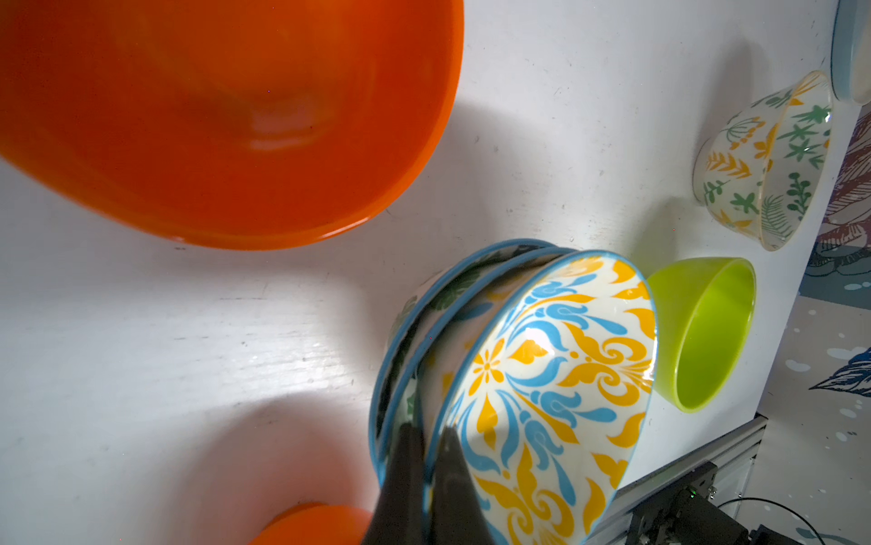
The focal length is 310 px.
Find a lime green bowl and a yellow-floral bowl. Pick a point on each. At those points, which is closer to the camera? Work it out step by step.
Lime green bowl: at (703, 290), depth ≈ 19.6 cm
Yellow-floral bowl: at (549, 392), depth ≈ 15.6 cm
Comparison: 15.6 < 19.6
Answer: yellow-floral bowl
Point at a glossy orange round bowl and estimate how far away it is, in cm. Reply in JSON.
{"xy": [237, 123], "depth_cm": 10.5}
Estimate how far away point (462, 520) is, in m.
0.061
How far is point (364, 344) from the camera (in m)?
0.159
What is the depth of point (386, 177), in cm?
9.0
